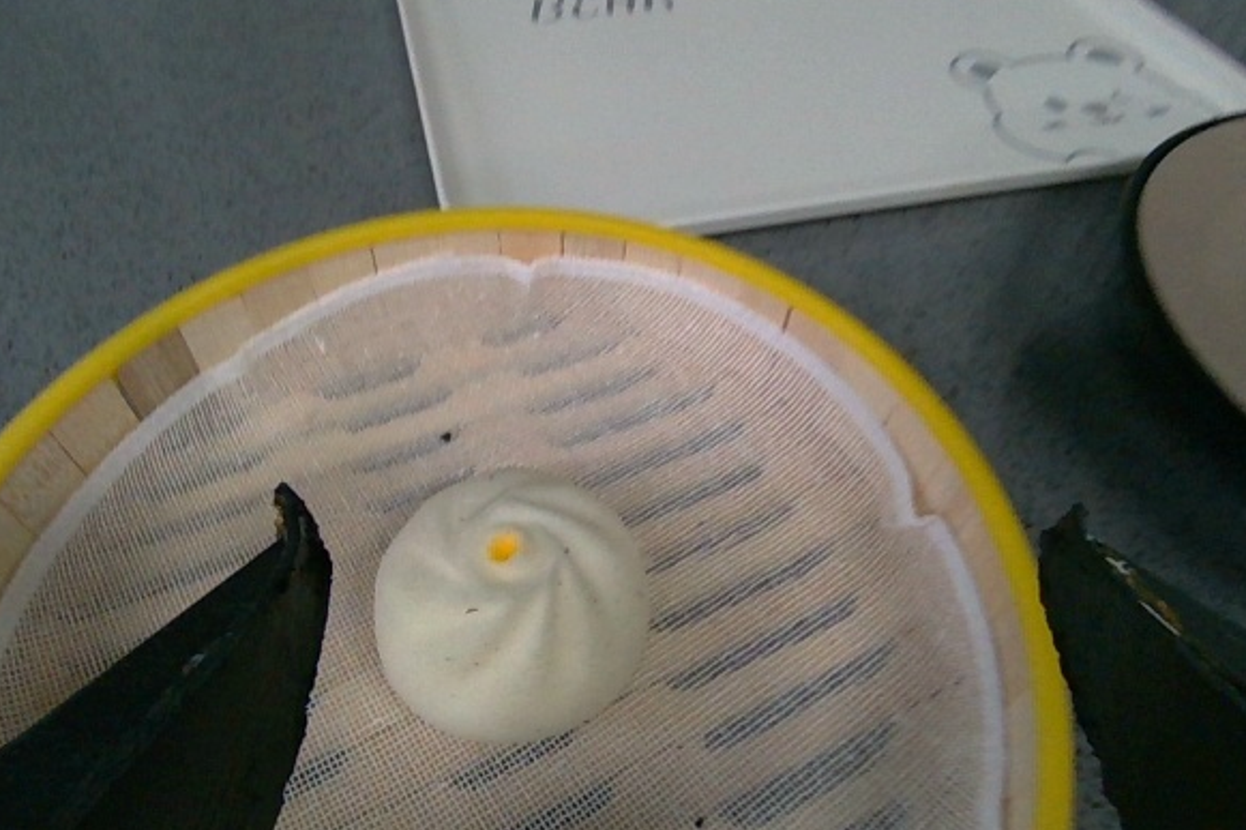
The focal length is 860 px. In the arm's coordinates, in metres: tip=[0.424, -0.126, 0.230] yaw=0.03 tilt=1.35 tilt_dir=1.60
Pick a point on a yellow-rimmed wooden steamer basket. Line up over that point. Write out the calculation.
Yellow-rimmed wooden steamer basket: pixel (843, 706)
Going straight down, the gripper lands at: (651, 828)
Offset right in the image ≈ 0.042 m
Offset up in the image ≈ 0.024 m
Image right, in the arm's axes = (cos(yaw), sin(yaw)) = (cos(0.03), sin(0.03)) = (1.000, 0.030)
Image up, in the arm's axes = (-sin(yaw), cos(yaw)) = (-0.030, 1.000)
Move = offset right · image right + offset up · image up = 0.042 · (1.000, 0.030) + 0.024 · (-0.030, 1.000) = (0.041, 0.025) m
Target = tip + move = (0.424, -0.126) + (0.041, 0.025) = (0.465, -0.101) m
Length of the move = √(0.041² + 0.025²) = 0.048 m
Lined up to begin with (within 0.02 m)? 0.048 ≥ 0.02, so no
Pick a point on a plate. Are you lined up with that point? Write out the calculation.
Plate: pixel (1210, 206)
Going straight down, the gripper lands at: (651, 828)
Offset right in the image ≈ 0.204 m
Offset up in the image ≈ 0.197 m
Image right, in the arm's axes = (cos(yaw), sin(yaw)) = (cos(0.03), sin(0.03)) = (1.000, 0.030)
Image up, in the arm's axes = (-sin(yaw), cos(yaw)) = (-0.030, 1.000)
Move = offset right · image right + offset up · image up = 0.204 · (1.000, 0.030) + 0.197 · (-0.030, 1.000) = (0.198, 0.203) m
Target = tip + move = (0.424, -0.126) + (0.198, 0.203) = (0.622, 0.077) m
Length of the move = √(0.198² + 0.203²) = 0.284 m
Lined up (within 0.02 m)? 0.284 ≥ 0.02, so no
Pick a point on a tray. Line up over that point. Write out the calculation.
Tray: pixel (734, 67)
Going straight down, the gripper lands at: (651, 828)
Offset right in the image ≈ 0.056 m
Offset up in the image ≈ 0.347 m
Image right, in the arm's axes = (cos(yaw), sin(yaw)) = (cos(0.03), sin(0.03)) = (1.000, 0.030)
Image up, in the arm's axes = (-sin(yaw), cos(yaw)) = (-0.030, 1.000)
Move = offset right · image right + offset up · image up = 0.056 · (1.000, 0.030) + 0.347 · (-0.030, 1.000) = (0.046, 0.349) m
Target = tip + move = (0.424, -0.126) + (0.046, 0.349) = (0.470, 0.223) m
Length of the move = √(0.046² + 0.349²) = 0.352 m
Lined up to begin with (within 0.02 m)? 0.352 ≥ 0.02, so no
